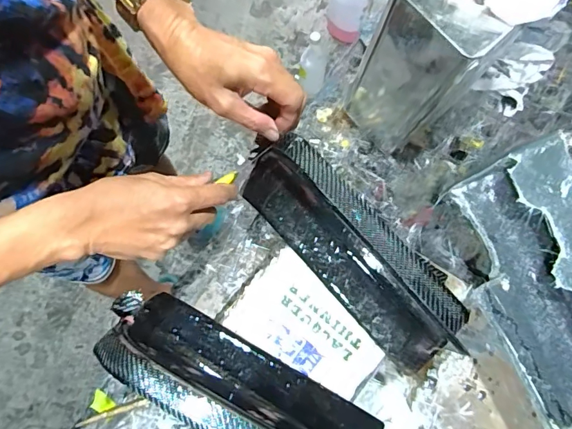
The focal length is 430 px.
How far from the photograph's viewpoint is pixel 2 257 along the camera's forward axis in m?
0.33

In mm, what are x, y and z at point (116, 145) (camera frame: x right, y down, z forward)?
(-234, -95, 595)

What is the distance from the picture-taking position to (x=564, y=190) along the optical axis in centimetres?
46.0

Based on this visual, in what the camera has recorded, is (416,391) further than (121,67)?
No

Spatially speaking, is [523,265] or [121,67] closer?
[523,265]

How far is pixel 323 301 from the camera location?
439 mm

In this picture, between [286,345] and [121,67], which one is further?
[121,67]

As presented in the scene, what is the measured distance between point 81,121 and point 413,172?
0.42m

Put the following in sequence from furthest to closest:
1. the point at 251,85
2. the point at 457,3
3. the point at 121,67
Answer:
the point at 121,67
the point at 457,3
the point at 251,85

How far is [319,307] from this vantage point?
43.7 centimetres

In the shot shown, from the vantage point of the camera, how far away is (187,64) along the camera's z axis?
357 mm

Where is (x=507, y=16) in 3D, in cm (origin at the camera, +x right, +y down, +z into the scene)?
(19.9, -17.8, 38.8)

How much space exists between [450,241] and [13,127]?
510 mm

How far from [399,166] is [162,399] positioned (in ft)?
1.36

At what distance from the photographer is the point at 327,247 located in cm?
43.8

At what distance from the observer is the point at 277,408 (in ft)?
1.33

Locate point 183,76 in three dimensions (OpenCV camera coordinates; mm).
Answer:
(-86, -116, 364)

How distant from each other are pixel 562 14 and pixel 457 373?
0.55 m

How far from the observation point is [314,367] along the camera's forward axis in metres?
0.42

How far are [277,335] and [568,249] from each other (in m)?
0.32

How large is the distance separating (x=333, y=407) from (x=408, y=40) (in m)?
0.36

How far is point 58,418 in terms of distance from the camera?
114.5 centimetres

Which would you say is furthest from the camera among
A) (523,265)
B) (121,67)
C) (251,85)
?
(121,67)
